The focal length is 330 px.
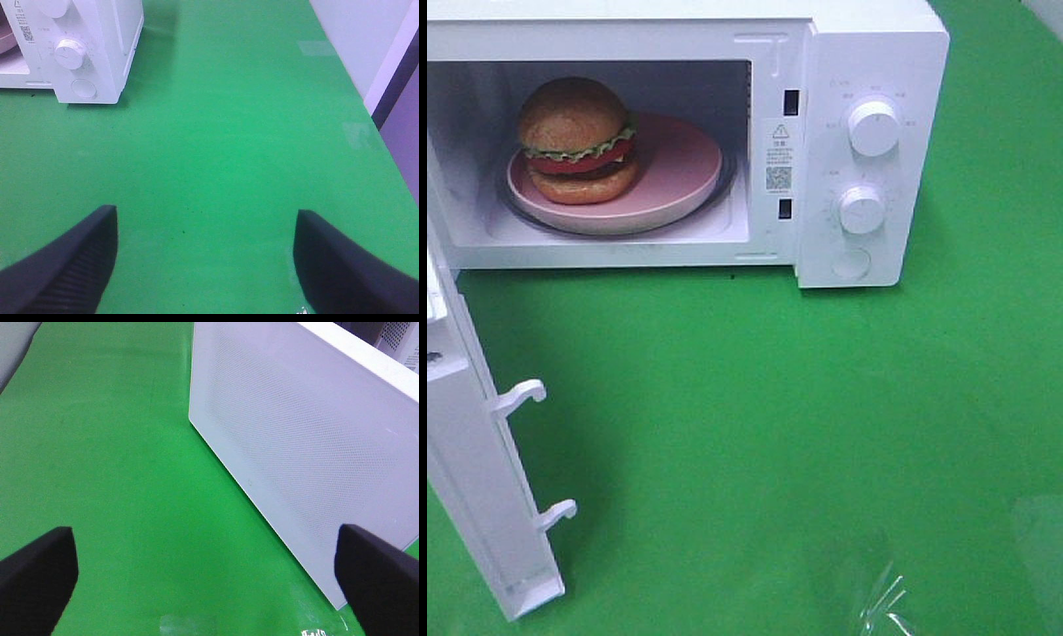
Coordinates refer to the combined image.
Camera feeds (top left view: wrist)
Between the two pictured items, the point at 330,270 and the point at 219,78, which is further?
the point at 219,78

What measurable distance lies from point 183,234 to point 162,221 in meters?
0.03

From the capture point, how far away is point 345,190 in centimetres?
44.4

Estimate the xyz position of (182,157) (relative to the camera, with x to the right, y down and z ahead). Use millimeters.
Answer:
(-40, 17, 472)

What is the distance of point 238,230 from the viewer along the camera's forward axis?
0.40 metres

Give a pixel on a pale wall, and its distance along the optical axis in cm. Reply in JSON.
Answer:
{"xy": [366, 39], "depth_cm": 56.0}

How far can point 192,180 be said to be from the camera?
447 millimetres

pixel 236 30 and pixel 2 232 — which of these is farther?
pixel 236 30

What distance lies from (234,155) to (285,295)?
0.649 ft

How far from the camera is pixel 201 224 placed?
0.41 meters

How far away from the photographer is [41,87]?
0.49 m

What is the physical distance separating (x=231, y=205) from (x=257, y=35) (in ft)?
1.37

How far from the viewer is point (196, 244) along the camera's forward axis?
38.7 cm

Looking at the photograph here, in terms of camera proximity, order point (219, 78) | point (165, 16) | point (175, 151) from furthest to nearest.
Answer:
point (165, 16) > point (219, 78) > point (175, 151)

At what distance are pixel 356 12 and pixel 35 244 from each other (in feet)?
2.02

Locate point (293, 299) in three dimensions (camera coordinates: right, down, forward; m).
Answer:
(0.089, 0.163, 0.351)

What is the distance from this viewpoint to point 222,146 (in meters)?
0.49

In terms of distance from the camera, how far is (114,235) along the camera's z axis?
0.11m
